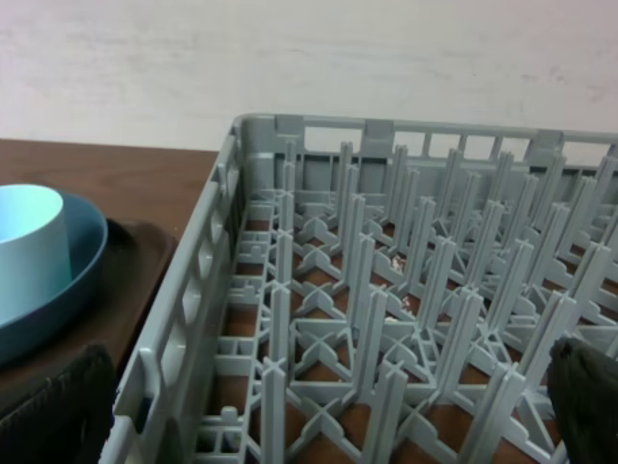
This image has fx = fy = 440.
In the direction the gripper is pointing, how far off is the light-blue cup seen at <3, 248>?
Close to 15.6cm.
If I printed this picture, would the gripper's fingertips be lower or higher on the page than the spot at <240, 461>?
In the picture, the gripper's fingertips appear higher than the spot at <240, 461>.
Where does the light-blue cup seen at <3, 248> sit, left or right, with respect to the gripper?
Easy: left.
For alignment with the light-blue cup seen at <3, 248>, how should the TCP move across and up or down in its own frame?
It's 19.1cm left and 5.3cm down.
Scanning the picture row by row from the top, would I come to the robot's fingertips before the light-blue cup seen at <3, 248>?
No.
